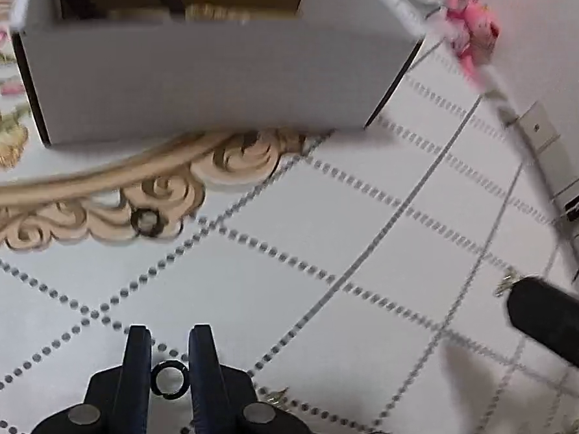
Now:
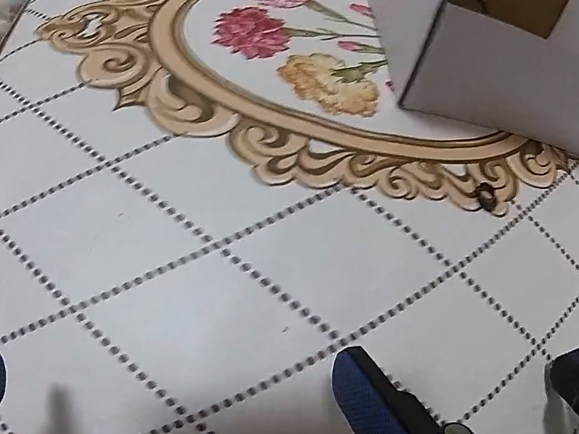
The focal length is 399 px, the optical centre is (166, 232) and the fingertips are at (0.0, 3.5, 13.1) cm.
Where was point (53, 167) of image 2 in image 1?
out of view
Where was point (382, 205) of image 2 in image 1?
[9, 262]
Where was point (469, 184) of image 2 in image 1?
[124, 212]
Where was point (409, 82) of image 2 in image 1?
[40, 119]
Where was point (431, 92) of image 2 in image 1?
[69, 122]
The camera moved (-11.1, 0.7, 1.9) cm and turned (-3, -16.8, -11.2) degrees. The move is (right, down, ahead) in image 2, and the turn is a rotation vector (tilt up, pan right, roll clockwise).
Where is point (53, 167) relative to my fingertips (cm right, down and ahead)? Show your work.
Match in image 1: out of view, so can't triangulate
Depth ≈ 18.2 cm
Right of the camera ≈ -5.4 cm
Down from the camera ≈ -3.1 cm
Offset = (right, down, depth) - fingertips = (-5.4, -3.1, 18.2) - (0.0, 3.5, 13.1) = (-5.4, -6.6, 5.1) cm
Would closing now pinch that exact spot? no
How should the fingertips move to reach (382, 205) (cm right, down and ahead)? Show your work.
Match in image 1: (9, 262)
Lens distortion: too large to triangulate
Depth ≈ 15.4 cm
Right of the camera ≈ 9.3 cm
Down from the camera ≈ -1.1 cm
Offset = (right, down, depth) - fingertips = (9.3, -1.1, 15.4) - (0.0, 3.5, 13.1) = (9.3, -4.6, 2.3) cm
Would closing now pinch that exact spot? no
